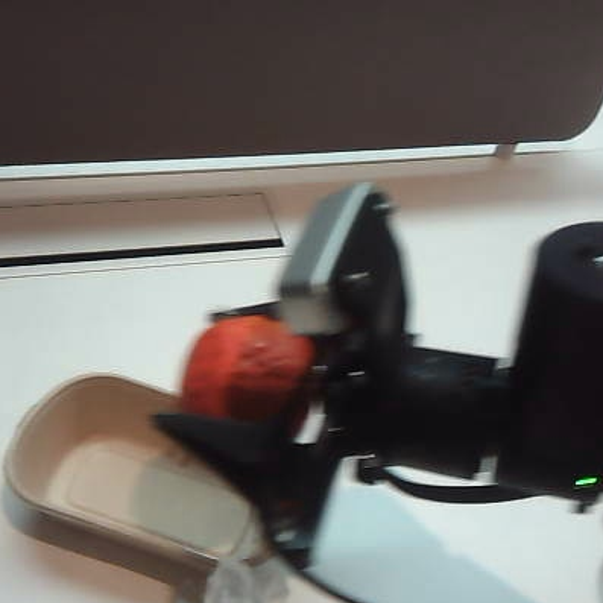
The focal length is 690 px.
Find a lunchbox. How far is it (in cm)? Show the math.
Pixel: (38, 476)
Opposite edges: (16, 433), (247, 521)
Span in pixels = √((247 − 16)² + (521 − 433)²) = 247 px
Real span ≈ 16.4 cm
Depth = focal length × real span ÷ span in pixels = 690 × 16.4 ÷ 247 = 45.8 cm
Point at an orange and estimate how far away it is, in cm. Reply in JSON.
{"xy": [248, 369], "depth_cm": 32.3}
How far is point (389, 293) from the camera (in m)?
0.279
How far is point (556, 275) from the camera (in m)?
0.239
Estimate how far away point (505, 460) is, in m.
0.294
